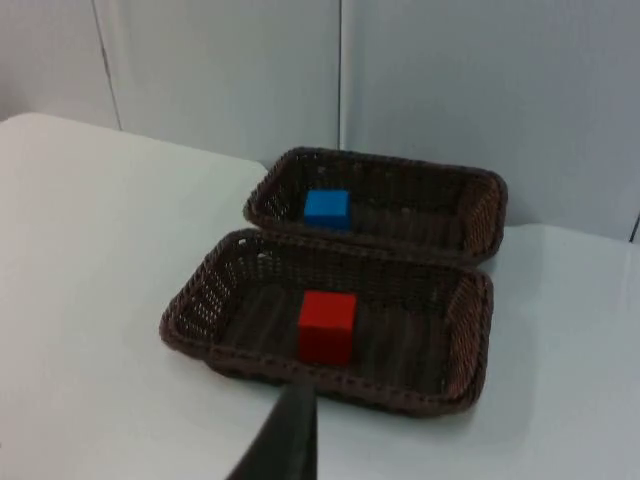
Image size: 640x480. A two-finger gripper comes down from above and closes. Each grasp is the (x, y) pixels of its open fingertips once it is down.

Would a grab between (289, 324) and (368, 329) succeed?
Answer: Yes

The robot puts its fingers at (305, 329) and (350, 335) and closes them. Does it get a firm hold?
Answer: No

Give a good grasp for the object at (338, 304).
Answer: [[291, 329], [364, 335]]

